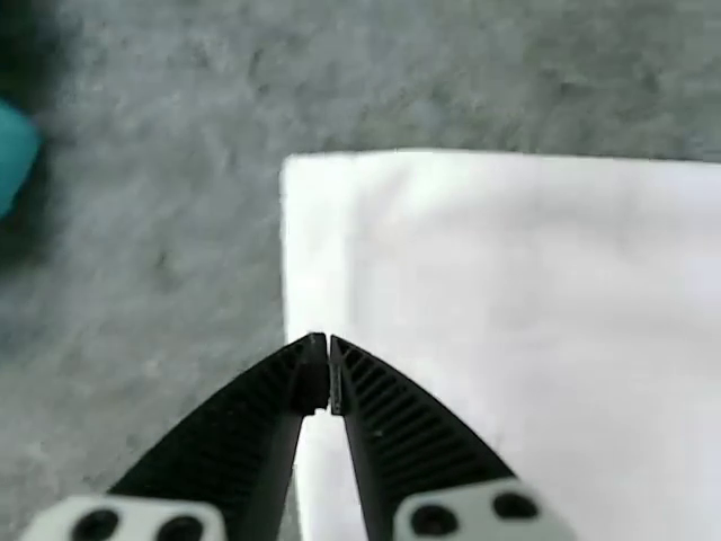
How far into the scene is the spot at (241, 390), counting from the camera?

Around 4.2 inches.

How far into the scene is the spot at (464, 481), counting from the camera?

Around 3.2 inches.

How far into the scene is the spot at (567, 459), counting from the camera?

Around 6.4 inches.

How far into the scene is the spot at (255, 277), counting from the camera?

Around 6.1 inches.

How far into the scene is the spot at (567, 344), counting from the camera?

Around 6.3 inches.

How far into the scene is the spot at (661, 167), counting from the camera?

Around 6.1 inches.

